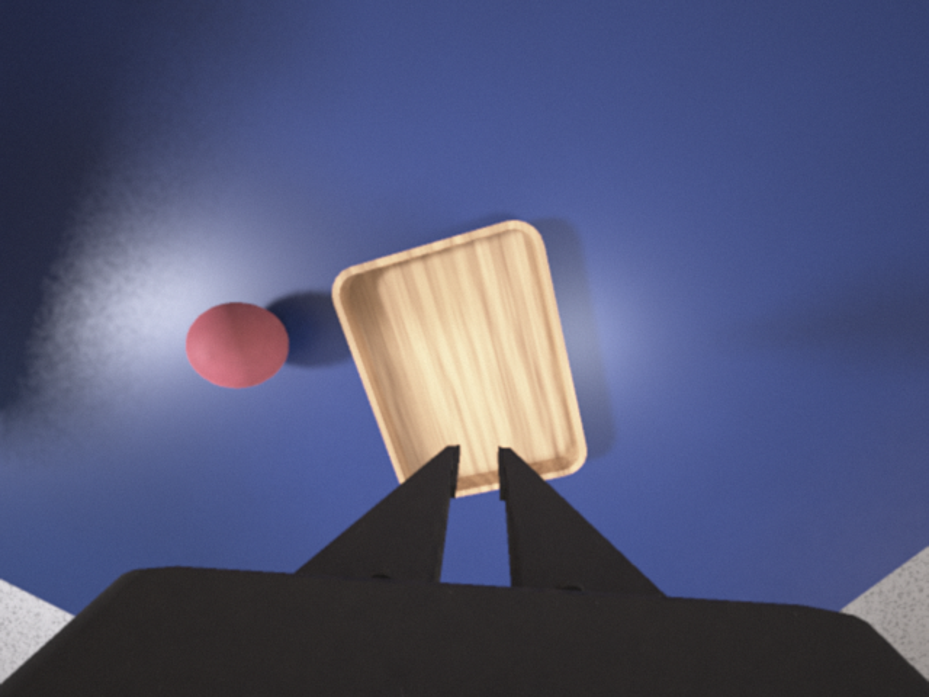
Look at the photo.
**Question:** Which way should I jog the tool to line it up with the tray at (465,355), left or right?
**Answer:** left

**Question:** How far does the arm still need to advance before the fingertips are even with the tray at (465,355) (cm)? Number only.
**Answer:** 12

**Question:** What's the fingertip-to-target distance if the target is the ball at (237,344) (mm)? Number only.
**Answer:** 163

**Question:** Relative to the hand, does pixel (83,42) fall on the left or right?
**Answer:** left

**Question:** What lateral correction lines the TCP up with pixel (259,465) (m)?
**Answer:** 0.18 left

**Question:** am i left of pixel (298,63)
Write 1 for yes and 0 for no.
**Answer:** 0

